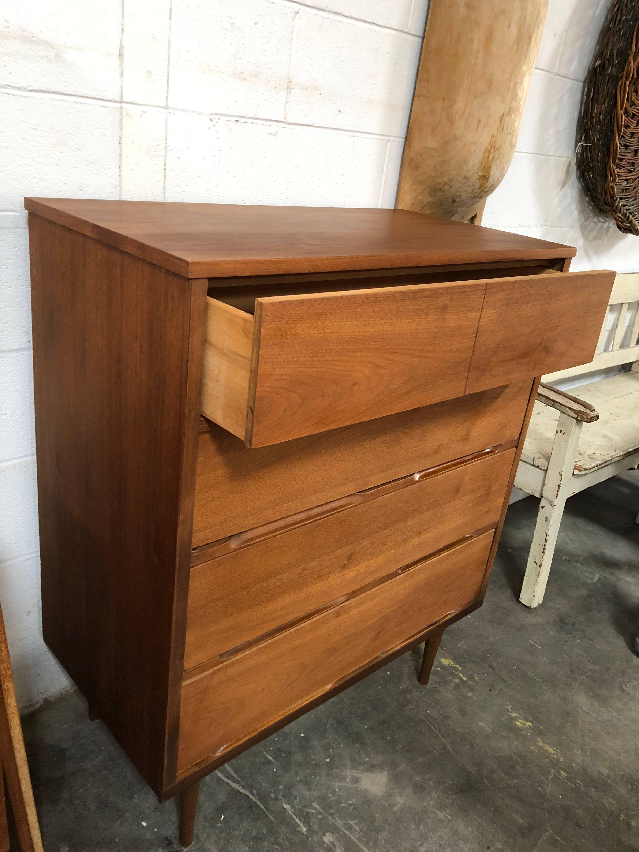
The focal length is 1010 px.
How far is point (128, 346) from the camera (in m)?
1.849
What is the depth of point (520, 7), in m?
2.498
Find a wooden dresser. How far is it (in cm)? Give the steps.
Pixel: (275, 449)
Endpoints: (91, 710), (444, 224)
Size in the image = √((444 - 91)² + (710 - 224)²) = 601 px
True size ≈ 121.0 cm
Distance = focal length × true size / size in the image = 1010 × 121.0 / 601 = 203.3 cm
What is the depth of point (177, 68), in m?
2.191
